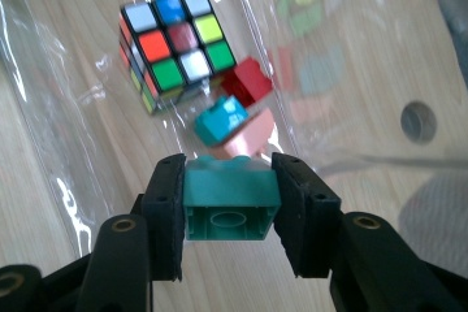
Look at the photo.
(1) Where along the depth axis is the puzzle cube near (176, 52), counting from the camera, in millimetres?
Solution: The camera sees the puzzle cube near (176, 52) at a depth of 169 millimetres.
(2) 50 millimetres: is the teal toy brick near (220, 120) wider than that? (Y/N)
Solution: N
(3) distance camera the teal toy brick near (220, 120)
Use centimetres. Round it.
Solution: In this image, the depth of the teal toy brick near (220, 120) is roughly 20 centimetres.
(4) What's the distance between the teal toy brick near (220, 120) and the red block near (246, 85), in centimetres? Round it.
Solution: The teal toy brick near (220, 120) and the red block near (246, 85) are 3 centimetres apart.
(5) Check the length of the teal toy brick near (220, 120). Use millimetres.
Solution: At its longest, the teal toy brick near (220, 120) measures roughly 38 millimetres.
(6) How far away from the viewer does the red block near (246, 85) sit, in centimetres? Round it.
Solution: The estimated depth of the red block near (246, 85) from the camera is 21 centimetres.
